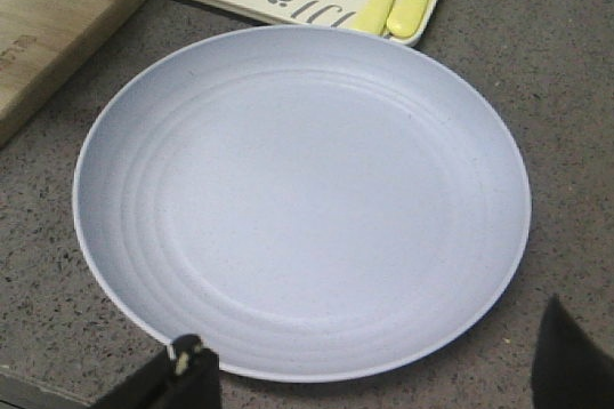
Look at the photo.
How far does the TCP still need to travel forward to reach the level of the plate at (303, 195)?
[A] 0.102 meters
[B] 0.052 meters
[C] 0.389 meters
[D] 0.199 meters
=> D
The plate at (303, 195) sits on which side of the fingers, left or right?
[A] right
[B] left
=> B
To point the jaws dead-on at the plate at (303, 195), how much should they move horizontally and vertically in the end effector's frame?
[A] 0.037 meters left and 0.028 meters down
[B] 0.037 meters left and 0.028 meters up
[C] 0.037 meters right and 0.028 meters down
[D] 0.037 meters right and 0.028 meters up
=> A
